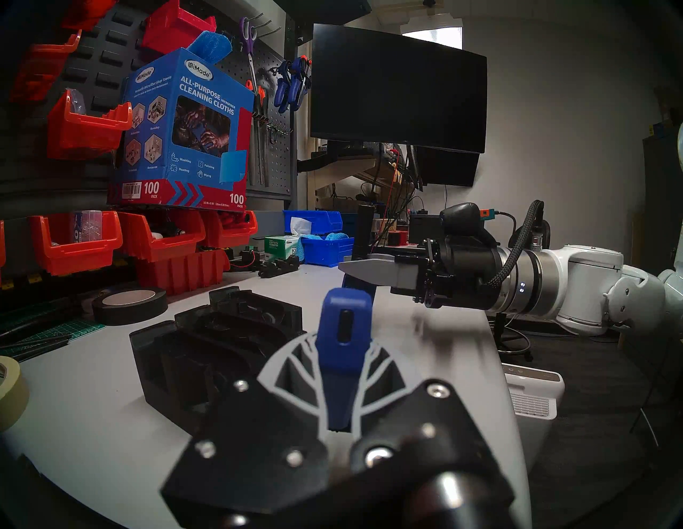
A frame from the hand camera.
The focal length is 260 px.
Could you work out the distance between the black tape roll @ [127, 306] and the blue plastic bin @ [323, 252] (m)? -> 0.485
